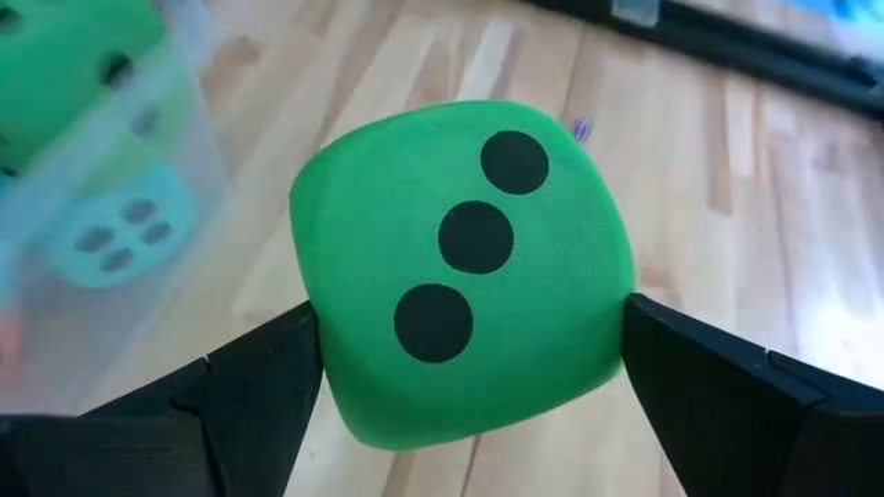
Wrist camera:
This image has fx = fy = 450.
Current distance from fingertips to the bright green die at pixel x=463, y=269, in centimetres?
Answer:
1.6 centimetres.
